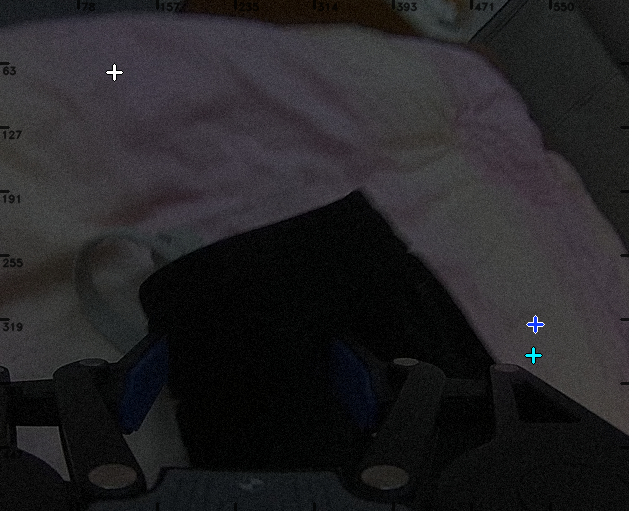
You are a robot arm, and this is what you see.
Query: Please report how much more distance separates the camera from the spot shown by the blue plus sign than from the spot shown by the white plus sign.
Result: 8.1 inches
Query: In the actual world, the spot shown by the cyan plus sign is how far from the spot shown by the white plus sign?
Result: 17.7 inches
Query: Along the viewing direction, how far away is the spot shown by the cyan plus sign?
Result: 16.9 inches
